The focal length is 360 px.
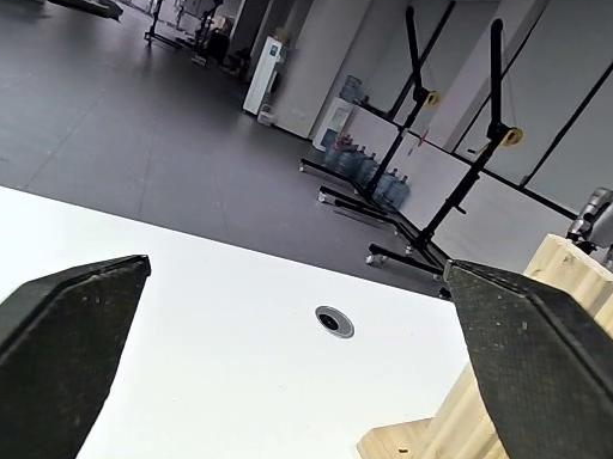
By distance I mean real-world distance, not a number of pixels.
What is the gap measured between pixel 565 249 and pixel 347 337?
0.30 meters

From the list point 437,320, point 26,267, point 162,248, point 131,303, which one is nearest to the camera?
point 131,303

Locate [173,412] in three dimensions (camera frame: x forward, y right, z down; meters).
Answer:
(0.274, -0.101, 0.140)

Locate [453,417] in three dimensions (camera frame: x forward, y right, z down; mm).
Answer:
(255, 104, 134)

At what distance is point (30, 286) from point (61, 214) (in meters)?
0.42

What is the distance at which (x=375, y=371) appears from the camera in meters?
0.43

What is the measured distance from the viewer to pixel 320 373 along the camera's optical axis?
38.1 centimetres

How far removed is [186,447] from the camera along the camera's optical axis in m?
0.26

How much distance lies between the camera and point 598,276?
0.612 ft

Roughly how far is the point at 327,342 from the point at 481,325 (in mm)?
369

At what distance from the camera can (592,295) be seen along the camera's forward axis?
0.19 metres

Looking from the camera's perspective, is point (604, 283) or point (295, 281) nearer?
point (604, 283)

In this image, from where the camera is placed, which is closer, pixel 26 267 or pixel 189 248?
pixel 26 267

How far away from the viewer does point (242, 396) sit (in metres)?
0.31

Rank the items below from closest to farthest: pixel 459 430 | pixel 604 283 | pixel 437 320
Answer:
pixel 604 283
pixel 459 430
pixel 437 320

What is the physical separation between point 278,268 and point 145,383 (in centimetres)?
26.7

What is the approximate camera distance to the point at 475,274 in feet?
0.28

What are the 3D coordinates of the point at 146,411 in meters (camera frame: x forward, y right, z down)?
(0.267, -0.118, 0.135)

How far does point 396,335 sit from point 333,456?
242mm

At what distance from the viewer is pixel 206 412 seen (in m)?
0.29

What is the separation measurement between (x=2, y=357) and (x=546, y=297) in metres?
0.09

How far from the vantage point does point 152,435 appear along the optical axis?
0.832 feet

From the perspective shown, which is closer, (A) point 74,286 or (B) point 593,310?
(A) point 74,286
